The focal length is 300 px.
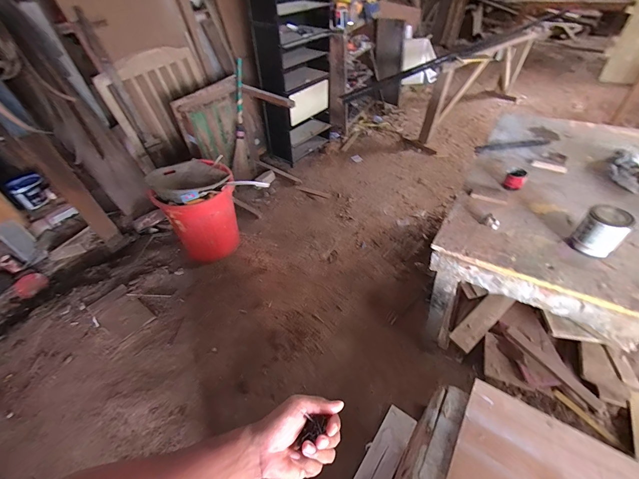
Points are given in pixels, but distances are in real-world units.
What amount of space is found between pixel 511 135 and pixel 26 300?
2913 mm

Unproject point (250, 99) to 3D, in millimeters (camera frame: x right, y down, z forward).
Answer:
(-531, -1077, 2319)

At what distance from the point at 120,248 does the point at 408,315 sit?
202.4cm

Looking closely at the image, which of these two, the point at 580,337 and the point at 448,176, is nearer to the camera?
the point at 580,337

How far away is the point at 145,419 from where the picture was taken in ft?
4.51

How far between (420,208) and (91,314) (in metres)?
2.21

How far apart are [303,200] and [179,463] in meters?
2.09

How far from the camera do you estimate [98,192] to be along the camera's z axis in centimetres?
218.6

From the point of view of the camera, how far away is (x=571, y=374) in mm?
1257

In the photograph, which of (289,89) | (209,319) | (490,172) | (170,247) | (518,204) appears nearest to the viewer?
(518,204)

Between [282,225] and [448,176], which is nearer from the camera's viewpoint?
[282,225]

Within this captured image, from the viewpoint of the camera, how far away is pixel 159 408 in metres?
1.41

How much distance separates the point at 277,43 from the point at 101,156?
144.6 cm

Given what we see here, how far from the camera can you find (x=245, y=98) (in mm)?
2286

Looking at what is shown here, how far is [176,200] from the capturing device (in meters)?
1.62

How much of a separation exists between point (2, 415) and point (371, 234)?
2208 millimetres

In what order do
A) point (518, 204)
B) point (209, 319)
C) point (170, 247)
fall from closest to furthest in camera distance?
point (518, 204)
point (209, 319)
point (170, 247)

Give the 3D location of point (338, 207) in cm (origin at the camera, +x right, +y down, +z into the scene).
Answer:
(14.6, -25.2, 234.7)

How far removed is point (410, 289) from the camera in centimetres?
178.7

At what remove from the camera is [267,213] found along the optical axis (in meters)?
2.32

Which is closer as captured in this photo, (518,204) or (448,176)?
(518,204)

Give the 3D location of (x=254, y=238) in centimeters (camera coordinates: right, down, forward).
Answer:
(-46.7, -0.5, 216.5)

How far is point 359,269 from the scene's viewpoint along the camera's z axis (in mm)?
1927
